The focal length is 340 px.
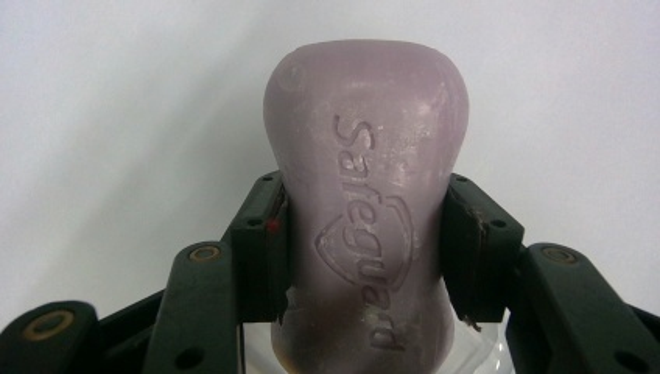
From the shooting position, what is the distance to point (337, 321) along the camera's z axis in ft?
0.249

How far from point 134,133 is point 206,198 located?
48 millimetres

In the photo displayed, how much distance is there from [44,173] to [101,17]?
82 millimetres

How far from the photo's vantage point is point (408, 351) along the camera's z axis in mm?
75

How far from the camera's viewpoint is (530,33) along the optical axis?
0.528 ft

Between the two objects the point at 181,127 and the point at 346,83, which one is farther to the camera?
the point at 181,127

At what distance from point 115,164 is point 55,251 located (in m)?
0.055

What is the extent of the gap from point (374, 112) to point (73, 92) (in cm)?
17.0

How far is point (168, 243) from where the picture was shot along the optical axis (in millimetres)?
169

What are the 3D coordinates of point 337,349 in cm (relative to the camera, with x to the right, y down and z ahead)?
(0.2, 3.7, 7.6)

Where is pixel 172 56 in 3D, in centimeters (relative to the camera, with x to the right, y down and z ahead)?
(-7.7, -6.3, 16.4)

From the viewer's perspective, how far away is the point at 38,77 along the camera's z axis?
0.165m

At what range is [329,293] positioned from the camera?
7.6cm

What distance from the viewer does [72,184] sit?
6.59 inches

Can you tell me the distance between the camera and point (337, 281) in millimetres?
75

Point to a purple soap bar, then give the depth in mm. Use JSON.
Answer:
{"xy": [366, 203], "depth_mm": 71}

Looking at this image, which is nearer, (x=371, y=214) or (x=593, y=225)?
(x=371, y=214)
